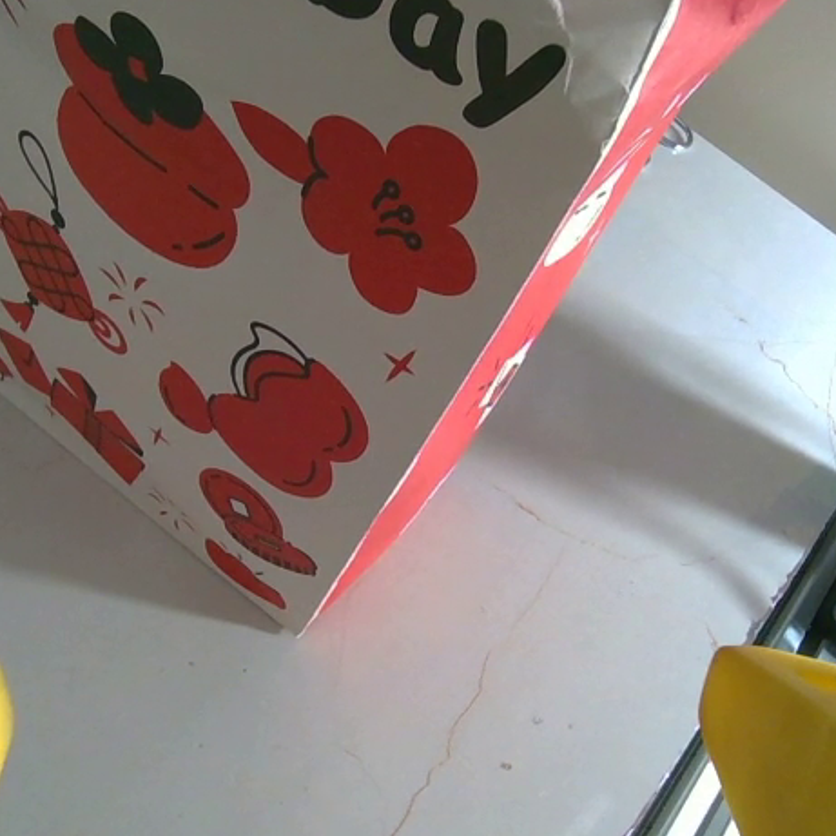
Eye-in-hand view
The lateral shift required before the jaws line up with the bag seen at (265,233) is two centimetres left.
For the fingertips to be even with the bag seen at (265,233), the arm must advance nine centimetres.
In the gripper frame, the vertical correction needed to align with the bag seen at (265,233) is four centimetres up.
